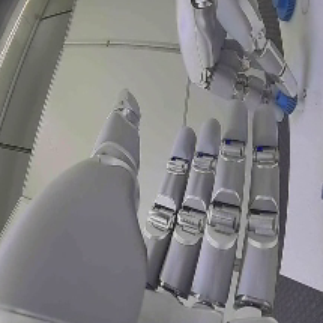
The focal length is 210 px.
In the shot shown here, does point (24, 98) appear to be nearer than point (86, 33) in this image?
No

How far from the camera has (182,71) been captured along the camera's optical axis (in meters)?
1.079

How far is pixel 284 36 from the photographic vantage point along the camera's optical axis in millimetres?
271

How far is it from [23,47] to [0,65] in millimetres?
378

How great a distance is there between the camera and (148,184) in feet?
3.279

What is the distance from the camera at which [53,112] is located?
3.779ft

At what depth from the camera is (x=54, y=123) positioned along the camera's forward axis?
1133mm

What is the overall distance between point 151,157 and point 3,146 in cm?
163.2

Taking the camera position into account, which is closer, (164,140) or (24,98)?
(164,140)

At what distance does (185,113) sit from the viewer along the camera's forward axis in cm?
103.8

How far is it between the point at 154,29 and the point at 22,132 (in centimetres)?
143.3

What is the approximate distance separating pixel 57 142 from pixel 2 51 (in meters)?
1.234

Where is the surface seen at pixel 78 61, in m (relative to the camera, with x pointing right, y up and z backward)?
(-0.517, 0.534, -1.190)

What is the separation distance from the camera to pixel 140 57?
44.51 inches

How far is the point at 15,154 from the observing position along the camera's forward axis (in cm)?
159.8

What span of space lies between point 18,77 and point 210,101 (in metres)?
1.947

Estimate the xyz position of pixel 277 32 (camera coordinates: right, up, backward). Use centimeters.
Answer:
(21.6, 18.3, -32.1)

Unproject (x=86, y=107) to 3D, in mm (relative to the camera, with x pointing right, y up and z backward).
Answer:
(-432, 259, -1120)

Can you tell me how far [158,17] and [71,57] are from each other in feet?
1.992

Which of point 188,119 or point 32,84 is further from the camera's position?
point 32,84

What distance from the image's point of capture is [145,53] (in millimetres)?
1132
